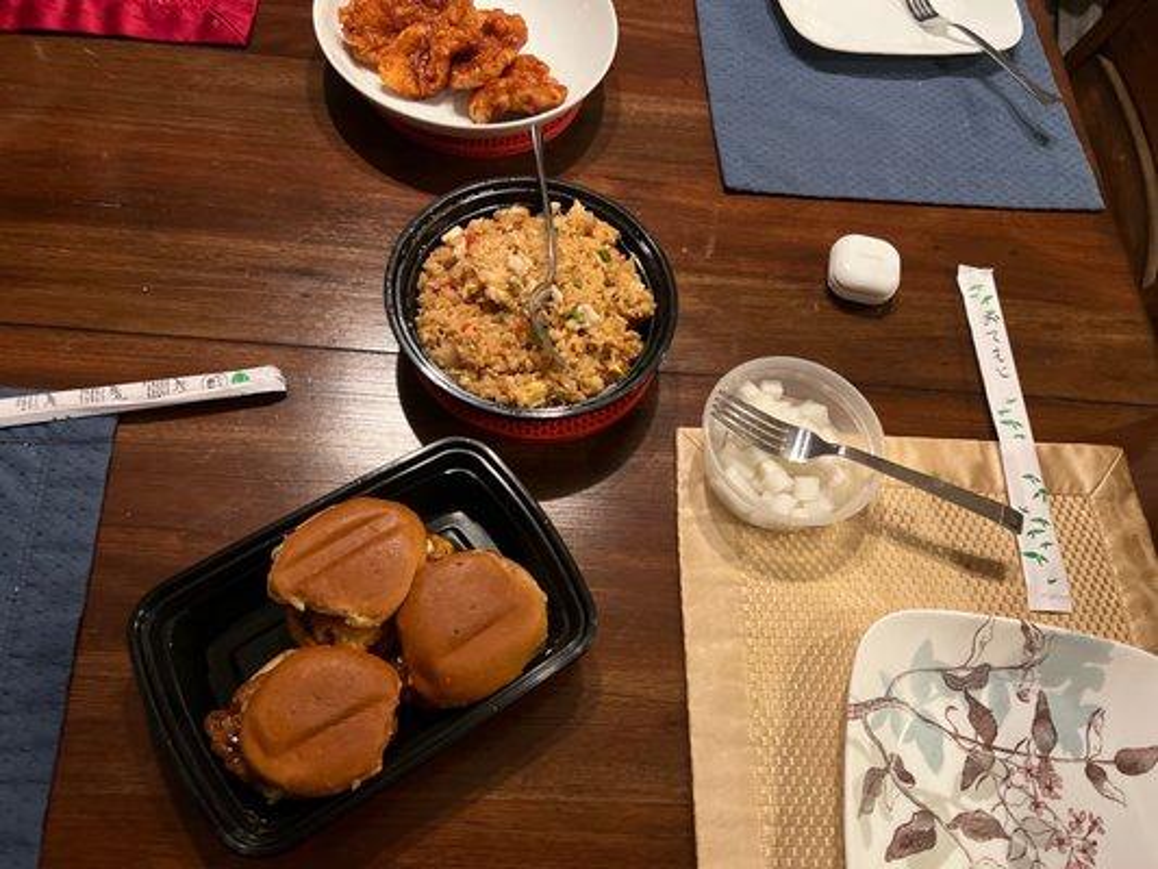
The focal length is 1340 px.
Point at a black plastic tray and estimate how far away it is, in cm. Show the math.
Position in the image: (250, 631)
Endpoints: (155, 735), (546, 518)
Size in the image = sqrt((546 - 155)^2 + (735 - 518)^2) = 447 px
Actual size ≈ 23.0 cm
Depth = focal length * actual size / size in the image = 1340 * 23.0 / 447 = 68.9 cm
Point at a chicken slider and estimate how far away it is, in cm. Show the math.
Position in the image: (309, 722)
Endpoints: (218, 754), (400, 687)
Size in the image = sqrt((400 - 218)^2 + (754 - 687)^2) = 194 px
Actual size ≈ 9.0 cm
Depth = focal length * actual size / size in the image = 1340 * 9.0 / 194 = 62.2 cm
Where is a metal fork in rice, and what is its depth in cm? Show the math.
Position in the image: (548, 279)
Endpoints: (537, 124), (555, 363)
Size in the image = sqrt((555 - 537)^2 + (363 - 124)^2) = 240 px
Actual size ≈ 13.8 cm
Depth = focal length * actual size / size in the image = 1340 * 13.8 / 240 = 77.0 cm
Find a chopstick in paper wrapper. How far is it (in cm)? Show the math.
Position in the image: (1013, 444)
Endpoints: (970, 266), (1056, 609)
Size in the image = sqrt((1056 - 970)^2 + (609 - 266)^2) = 354 px
Actual size ≈ 21.6 cm
Depth = focal length * actual size / size in the image = 1340 * 21.6 / 354 = 81.8 cm
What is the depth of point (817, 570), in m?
0.766
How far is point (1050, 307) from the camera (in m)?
0.879
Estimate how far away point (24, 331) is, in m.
0.782
